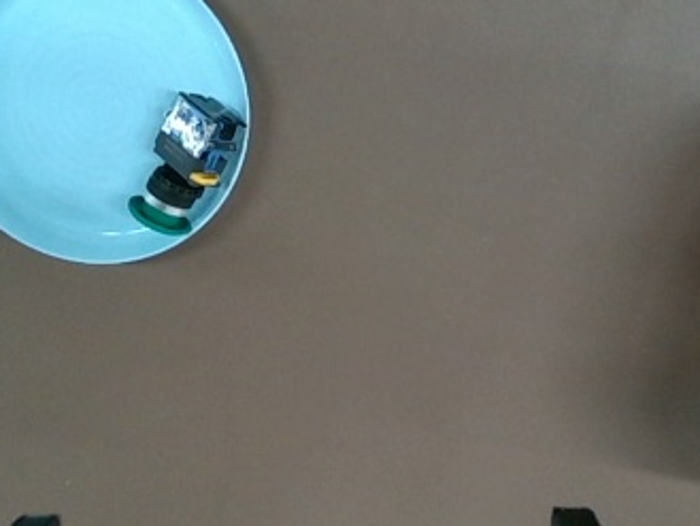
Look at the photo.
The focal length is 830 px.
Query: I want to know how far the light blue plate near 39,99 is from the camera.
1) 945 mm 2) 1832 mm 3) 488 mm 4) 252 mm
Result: 3
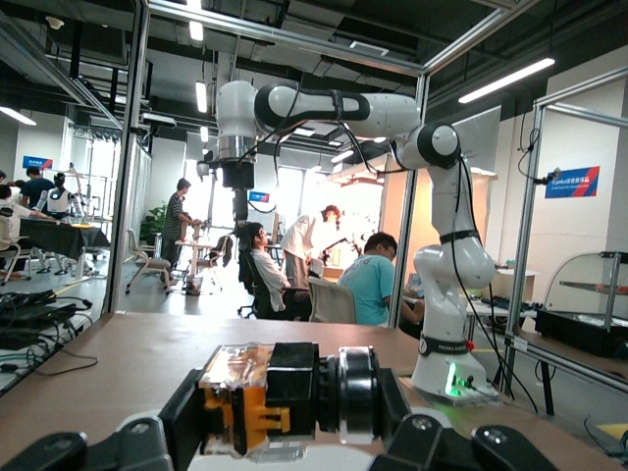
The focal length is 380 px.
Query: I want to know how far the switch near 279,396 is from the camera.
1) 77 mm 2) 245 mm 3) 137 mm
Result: 3
